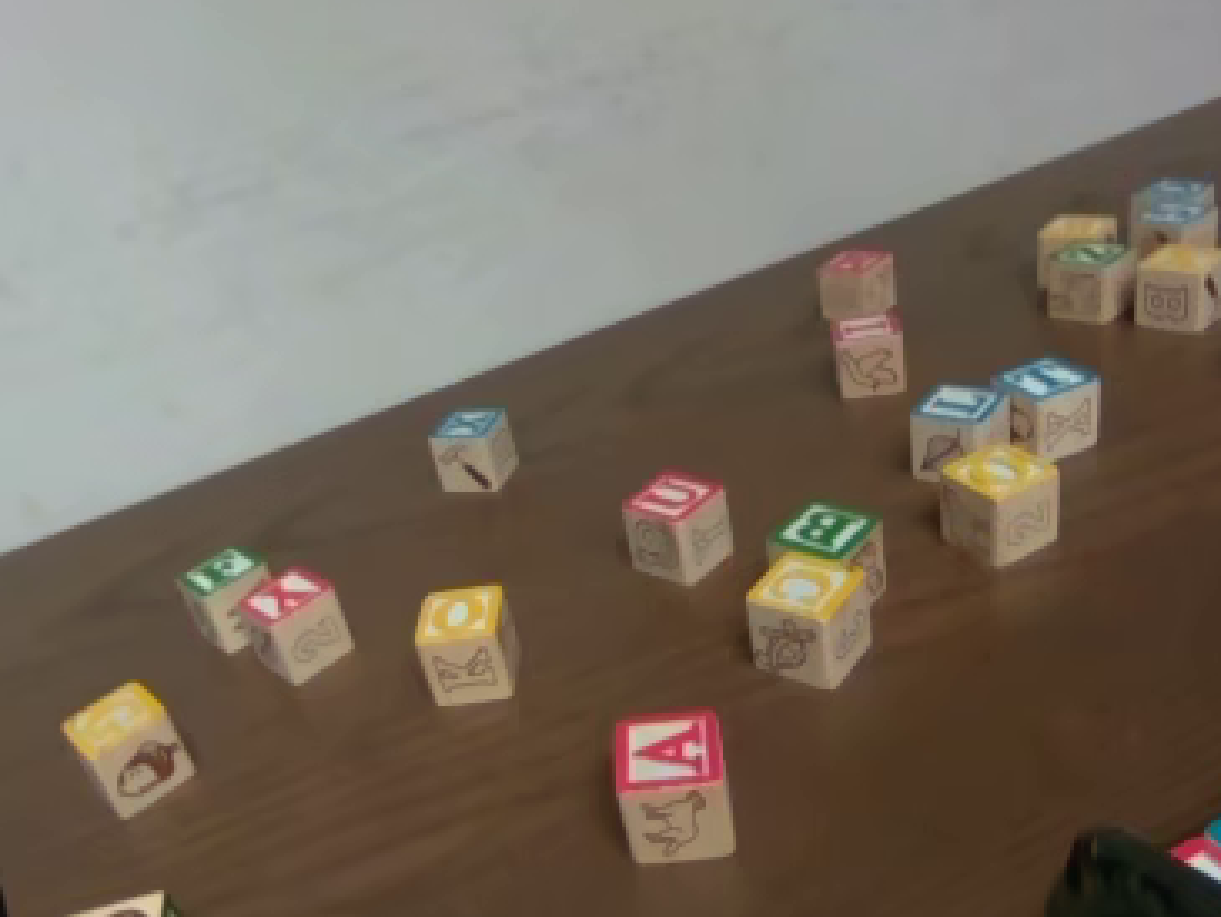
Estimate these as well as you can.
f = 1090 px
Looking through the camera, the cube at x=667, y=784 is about 296 millimetres away.
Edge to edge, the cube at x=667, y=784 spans 29 millimetres.
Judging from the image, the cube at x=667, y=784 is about 41 millimetres long.
